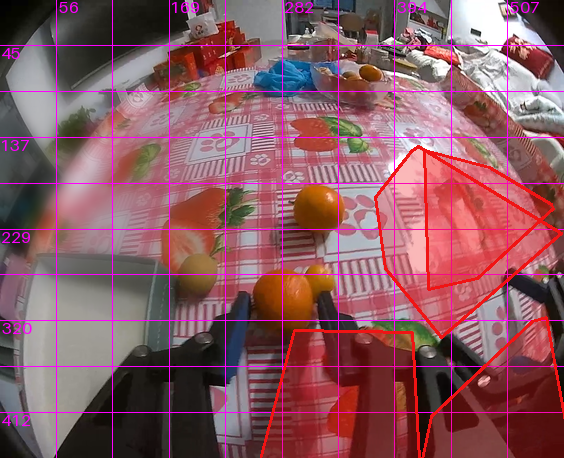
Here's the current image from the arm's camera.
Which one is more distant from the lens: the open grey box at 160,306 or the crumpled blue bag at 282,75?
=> the crumpled blue bag
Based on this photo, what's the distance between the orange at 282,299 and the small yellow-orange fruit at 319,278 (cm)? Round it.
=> 3 centimetres
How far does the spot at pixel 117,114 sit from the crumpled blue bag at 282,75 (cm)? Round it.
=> 33 centimetres
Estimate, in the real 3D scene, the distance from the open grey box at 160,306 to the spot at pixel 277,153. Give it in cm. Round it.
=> 17 centimetres
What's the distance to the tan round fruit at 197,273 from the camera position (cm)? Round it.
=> 13 centimetres
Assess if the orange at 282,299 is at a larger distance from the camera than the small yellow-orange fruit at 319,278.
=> no
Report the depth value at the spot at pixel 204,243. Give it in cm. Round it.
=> 16 centimetres
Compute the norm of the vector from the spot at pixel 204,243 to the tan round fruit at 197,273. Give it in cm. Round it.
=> 4 centimetres
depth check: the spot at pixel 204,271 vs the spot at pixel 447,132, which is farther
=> the spot at pixel 447,132
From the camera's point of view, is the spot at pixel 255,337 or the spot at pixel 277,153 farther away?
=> the spot at pixel 277,153
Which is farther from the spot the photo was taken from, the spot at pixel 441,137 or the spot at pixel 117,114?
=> the spot at pixel 117,114
